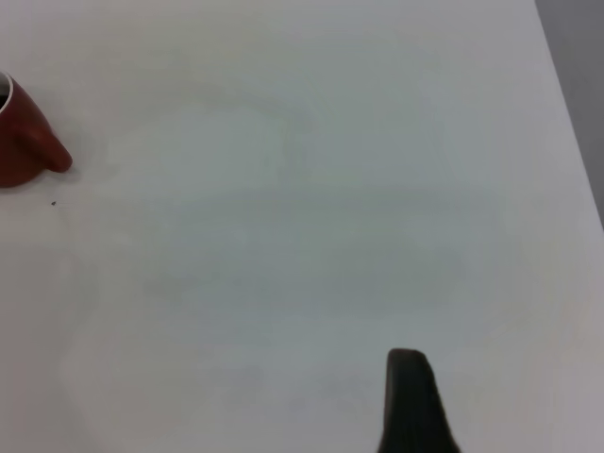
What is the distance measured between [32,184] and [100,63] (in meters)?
0.165

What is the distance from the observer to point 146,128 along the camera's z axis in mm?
597

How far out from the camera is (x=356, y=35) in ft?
2.180

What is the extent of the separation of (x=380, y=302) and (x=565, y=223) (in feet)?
0.641

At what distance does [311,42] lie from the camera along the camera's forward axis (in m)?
0.659

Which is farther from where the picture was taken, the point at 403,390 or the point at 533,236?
the point at 533,236

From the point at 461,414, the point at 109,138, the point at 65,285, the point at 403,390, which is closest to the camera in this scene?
the point at 403,390

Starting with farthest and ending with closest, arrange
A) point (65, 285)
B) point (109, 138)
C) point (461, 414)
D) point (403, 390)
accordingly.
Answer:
1. point (109, 138)
2. point (65, 285)
3. point (461, 414)
4. point (403, 390)

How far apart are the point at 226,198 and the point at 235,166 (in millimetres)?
38

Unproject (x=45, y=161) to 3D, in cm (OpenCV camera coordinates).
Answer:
(-23.3, -6.5, 53.8)

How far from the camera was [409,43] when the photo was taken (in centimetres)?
65.9

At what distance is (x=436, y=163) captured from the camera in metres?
0.578

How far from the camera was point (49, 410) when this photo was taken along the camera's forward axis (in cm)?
45.8

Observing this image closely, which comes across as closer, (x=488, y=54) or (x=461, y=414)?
(x=461, y=414)

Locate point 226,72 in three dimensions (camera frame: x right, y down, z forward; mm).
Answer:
(-78, -176, 636)

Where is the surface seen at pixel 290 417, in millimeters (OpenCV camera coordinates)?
(-5, 147, 455)

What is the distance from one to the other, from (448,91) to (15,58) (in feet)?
1.574

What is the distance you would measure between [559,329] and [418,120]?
0.249m

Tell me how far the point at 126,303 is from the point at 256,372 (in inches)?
5.14

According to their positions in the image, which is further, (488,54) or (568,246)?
(488,54)

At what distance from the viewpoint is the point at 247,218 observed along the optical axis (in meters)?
0.546

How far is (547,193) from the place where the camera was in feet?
1.833

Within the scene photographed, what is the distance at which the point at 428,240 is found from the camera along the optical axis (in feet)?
1.754
